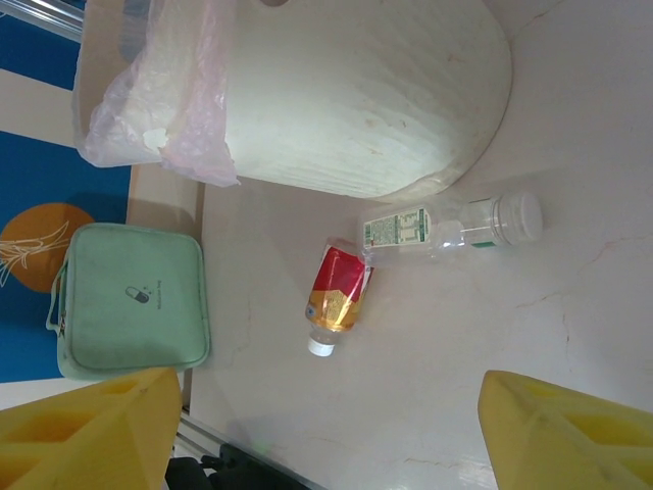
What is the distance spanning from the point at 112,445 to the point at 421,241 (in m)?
0.30

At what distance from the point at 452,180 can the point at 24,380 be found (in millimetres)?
735

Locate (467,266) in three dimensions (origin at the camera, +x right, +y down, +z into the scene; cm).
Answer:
(13.3, 2.0, 37.1)

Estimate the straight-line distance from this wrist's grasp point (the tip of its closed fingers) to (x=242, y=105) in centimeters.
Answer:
16.8

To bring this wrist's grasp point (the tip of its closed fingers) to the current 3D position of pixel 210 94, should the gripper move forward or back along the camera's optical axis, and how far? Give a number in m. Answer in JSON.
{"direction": "forward", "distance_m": 0.101}

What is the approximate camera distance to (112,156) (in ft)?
0.74

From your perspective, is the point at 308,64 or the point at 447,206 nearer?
the point at 308,64

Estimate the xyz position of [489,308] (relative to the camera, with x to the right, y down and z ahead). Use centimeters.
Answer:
(14.5, 5.6, 35.1)

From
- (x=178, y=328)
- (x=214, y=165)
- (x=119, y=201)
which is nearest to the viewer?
(x=214, y=165)

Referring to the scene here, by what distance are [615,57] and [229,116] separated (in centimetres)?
29.4

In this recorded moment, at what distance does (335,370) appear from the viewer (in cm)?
48.5

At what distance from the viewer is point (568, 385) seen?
0.30 metres

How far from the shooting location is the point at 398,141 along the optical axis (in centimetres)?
30.1

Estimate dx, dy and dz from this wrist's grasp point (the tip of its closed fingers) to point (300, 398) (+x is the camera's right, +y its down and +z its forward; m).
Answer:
(-0.033, 0.168, 0.432)

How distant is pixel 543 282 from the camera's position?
0.32 meters

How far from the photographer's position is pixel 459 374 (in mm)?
365

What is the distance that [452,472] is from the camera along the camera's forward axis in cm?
35.8

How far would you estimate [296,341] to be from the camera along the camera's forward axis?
1.791ft

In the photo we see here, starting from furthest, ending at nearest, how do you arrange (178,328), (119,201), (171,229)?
(171,229)
(119,201)
(178,328)

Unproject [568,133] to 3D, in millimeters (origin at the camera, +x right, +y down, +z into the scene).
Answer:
(196, -90, 319)

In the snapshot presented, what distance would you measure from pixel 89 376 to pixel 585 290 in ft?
2.19

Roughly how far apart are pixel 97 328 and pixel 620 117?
27.24 inches

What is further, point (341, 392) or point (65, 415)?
point (341, 392)

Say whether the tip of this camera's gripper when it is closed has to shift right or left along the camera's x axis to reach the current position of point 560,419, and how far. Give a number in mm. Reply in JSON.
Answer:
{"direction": "right", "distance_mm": 39}

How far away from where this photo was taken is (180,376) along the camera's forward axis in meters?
0.82

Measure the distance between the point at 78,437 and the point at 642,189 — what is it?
0.35m

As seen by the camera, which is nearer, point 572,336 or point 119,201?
point 572,336
